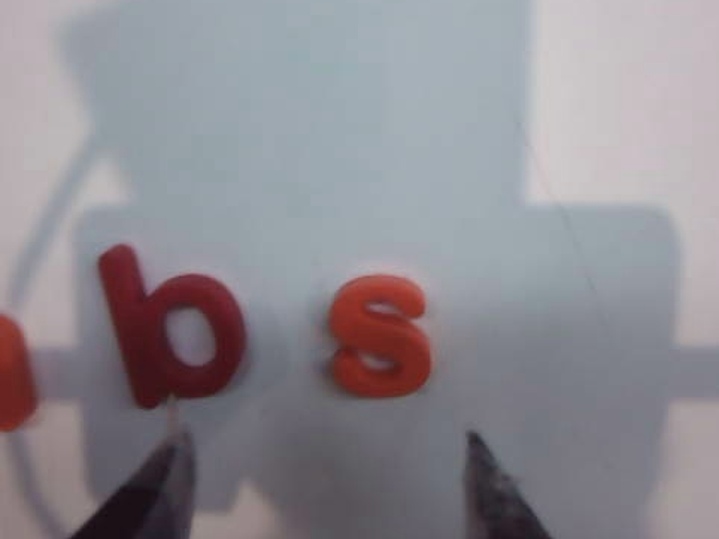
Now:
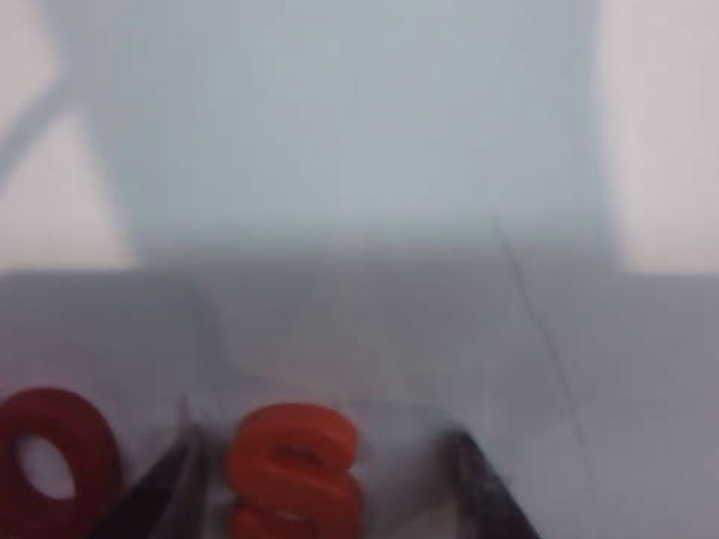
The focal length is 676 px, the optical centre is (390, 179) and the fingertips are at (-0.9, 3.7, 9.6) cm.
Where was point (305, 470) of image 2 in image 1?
[389, 321]
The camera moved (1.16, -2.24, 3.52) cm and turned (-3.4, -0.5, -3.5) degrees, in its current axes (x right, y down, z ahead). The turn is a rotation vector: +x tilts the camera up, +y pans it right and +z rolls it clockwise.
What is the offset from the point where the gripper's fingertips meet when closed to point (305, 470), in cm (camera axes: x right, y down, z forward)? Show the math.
In image 1: (389, 321)
Lens distortion: small
Without the rotation = (389, 321) rotated by (3.4, 0.5, 3.5) degrees = (388, 279)
Parallax in y = 279 - 470 = -191 px
Pixels from centre = 279 - 179 = 100 px
Depth = (focal length * move down - pixels from centre * move ahead) / parallax = (676 * (-2.24) - 100 * 3.52) / (-191) = (-1514.24 - 352) / (-191) = -1866.24 / (-191) = 9.8 cm
Right of the camera = (x - centre x) * depth / focal length = (305 - 390) * 9.8 / 676 = -1.2 cm
Down from the camera = (y - centre y) * depth / focal length = (470 - 179) * 9.8 / 676 = 4.2 cm
From the fingertips = (right, down, depth) - fingertips = (-1.2, 4.2, 9.8) - (-0.9, 3.7, 9.6) = (-0.3, 0.5, 0.2) cm
Between the fingers? yes
